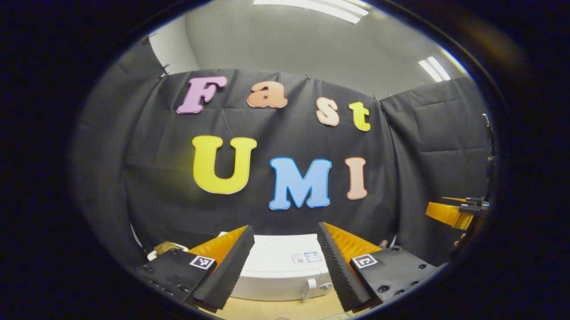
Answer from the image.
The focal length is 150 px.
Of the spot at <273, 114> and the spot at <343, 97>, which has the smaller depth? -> spot at <273, 114>
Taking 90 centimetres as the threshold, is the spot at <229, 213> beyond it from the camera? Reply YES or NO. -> NO
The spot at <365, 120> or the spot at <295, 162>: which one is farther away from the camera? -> spot at <365, 120>
